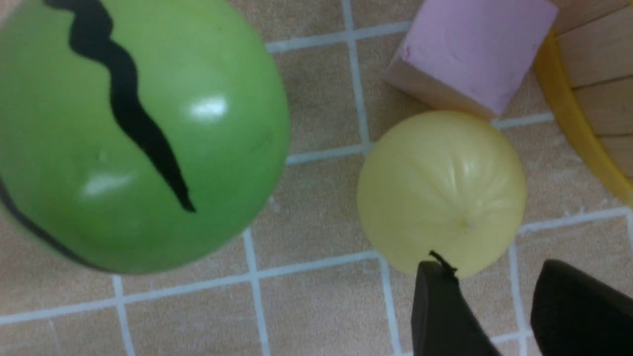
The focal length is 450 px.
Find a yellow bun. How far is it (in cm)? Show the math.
Location: (442, 192)
Opposite edges: (357, 188), (526, 199)
Apparent size = √((526 - 357)² + (199 - 188)²) = 169 px
True size ≈ 5.2 cm
Distance = focal length · true size / apparent size = 450 · 5.2 / 169 = 13.8 cm
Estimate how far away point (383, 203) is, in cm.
13.6
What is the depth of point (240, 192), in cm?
10.4
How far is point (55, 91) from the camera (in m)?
0.084
